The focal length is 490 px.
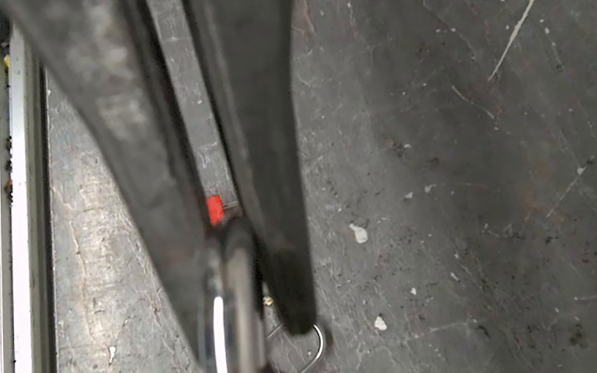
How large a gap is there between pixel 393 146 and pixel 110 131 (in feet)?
0.906

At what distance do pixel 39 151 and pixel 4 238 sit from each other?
0.189ft

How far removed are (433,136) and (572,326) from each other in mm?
133

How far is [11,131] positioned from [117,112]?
31.0cm

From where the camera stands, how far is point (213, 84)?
0.063 meters

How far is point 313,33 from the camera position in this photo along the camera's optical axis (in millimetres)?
340

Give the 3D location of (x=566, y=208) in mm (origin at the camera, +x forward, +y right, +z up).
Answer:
(316, 161, -14)

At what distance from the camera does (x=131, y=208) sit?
2.43 inches

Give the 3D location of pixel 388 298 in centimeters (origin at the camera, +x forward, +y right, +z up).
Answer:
(29.8, 5.2, -6.4)

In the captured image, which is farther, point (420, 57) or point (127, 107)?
point (420, 57)

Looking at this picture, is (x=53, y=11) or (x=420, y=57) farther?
(x=420, y=57)

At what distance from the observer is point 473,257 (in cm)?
30.6

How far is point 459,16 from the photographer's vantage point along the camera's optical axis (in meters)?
0.347

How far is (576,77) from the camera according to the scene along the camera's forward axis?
338 mm

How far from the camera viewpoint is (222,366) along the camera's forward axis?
5.8cm

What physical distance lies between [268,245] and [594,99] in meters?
0.333

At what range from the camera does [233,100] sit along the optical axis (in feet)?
0.204

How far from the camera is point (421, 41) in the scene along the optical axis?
1.120ft

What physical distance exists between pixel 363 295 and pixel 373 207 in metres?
0.052

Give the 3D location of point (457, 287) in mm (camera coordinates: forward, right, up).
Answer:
(301, 93, -58)
